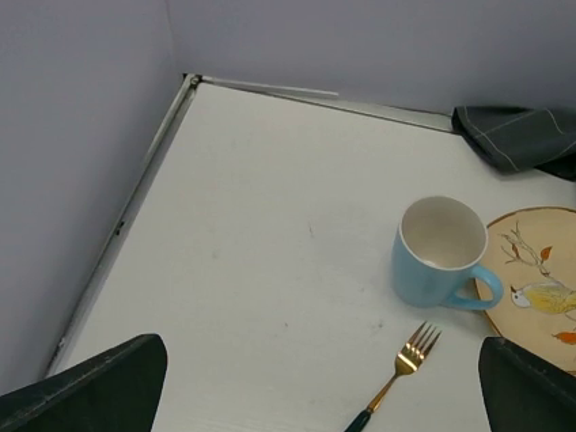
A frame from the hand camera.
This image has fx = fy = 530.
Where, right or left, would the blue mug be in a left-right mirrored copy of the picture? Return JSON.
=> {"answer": "left"}
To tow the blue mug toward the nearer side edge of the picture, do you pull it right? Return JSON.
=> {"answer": "yes"}
